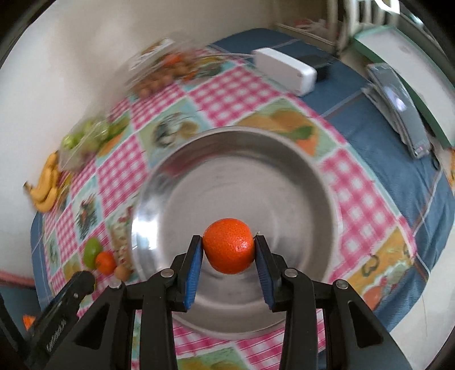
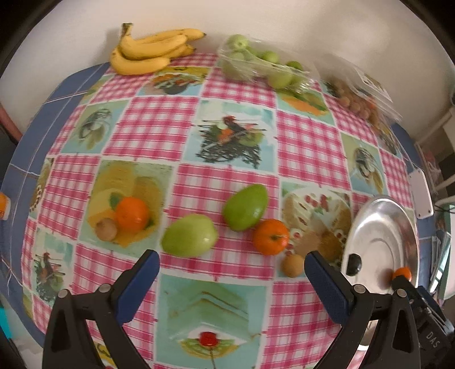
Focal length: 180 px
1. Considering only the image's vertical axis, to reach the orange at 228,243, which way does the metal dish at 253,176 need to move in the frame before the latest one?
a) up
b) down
b
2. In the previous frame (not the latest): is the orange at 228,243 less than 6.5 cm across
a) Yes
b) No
a
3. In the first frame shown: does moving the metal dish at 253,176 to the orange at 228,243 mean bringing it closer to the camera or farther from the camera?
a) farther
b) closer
b
